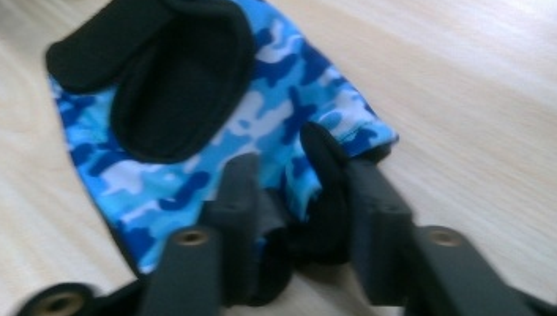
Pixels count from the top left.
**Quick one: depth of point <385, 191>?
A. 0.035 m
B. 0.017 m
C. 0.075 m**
C

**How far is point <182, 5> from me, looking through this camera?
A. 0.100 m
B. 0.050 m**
A

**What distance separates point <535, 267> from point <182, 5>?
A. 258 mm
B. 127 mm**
B

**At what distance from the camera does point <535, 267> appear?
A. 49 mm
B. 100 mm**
B

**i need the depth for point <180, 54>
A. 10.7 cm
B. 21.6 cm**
A

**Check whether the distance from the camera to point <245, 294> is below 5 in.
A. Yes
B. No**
A

